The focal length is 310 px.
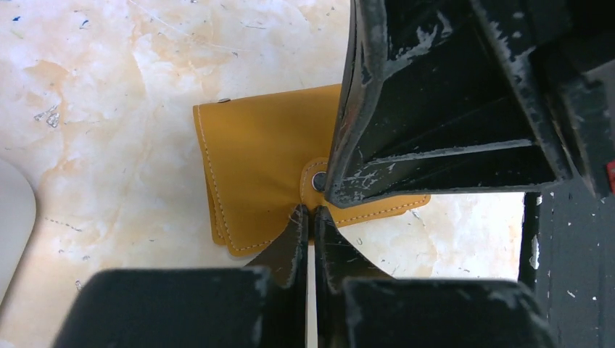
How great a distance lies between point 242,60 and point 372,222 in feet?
0.388

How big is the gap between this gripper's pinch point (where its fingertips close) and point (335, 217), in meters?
0.017

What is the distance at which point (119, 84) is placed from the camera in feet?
0.555

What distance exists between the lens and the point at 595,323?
0.172 m

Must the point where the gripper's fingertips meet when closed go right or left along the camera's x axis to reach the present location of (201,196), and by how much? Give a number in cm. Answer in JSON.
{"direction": "left", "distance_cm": 5.7}

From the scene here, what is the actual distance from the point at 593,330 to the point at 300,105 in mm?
201

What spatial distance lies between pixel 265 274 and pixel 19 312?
0.175m

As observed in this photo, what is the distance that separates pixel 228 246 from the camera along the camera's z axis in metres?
0.150

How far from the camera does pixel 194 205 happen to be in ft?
0.527

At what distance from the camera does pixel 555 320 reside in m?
0.170

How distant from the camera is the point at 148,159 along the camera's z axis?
0.162m

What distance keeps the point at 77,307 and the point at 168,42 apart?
181 millimetres

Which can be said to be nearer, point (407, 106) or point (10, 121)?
point (407, 106)

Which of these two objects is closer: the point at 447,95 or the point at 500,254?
the point at 447,95

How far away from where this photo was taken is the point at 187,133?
168 millimetres

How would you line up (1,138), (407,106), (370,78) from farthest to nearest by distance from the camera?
(1,138) > (407,106) > (370,78)

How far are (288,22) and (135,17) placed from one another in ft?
0.288

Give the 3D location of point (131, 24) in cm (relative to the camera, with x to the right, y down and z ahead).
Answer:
(-10.4, -8.6, 17.7)

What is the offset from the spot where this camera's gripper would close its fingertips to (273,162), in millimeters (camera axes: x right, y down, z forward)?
(-19, -25, 4)

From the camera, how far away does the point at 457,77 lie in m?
0.075

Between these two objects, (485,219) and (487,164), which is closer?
(487,164)

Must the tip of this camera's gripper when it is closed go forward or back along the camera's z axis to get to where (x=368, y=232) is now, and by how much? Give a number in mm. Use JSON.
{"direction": "forward", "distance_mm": 20}

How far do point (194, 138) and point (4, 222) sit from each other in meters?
0.092

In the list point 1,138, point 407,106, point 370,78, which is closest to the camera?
point 370,78

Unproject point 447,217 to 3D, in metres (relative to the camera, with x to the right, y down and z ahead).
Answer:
(0.076, 0.025, 0.177)

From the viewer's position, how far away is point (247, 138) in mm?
154

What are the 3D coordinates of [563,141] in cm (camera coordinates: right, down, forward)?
(5.8, -0.7, 7.1)
